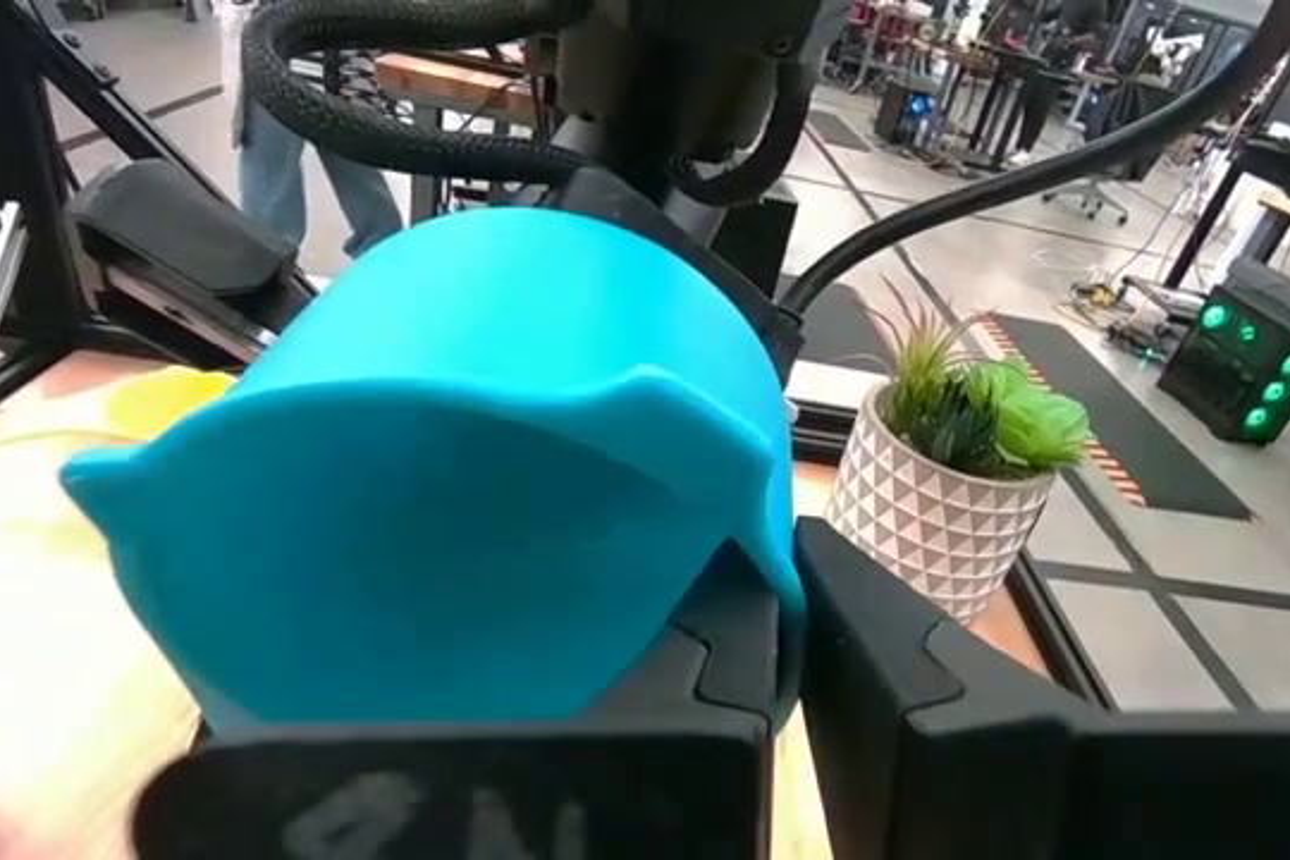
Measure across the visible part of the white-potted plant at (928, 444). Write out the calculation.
Physical size ≈ 12.7 cm
Edge pixels: (862, 403), (1039, 514)
Size in the image = √((1039 − 862)² + (514 − 403)²) = 209 px
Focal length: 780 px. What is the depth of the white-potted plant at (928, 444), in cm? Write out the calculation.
Depth = focal length × physical size / size in the image = 780 × 12.7 / 209 = 47.4 cm
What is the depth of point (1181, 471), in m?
2.684
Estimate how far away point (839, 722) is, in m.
0.082
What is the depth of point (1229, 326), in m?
3.081
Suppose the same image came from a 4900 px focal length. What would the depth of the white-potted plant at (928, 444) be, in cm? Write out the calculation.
Depth = focal length × physical size / size in the image = 4900 × 12.7 / 209 = 297.8 cm
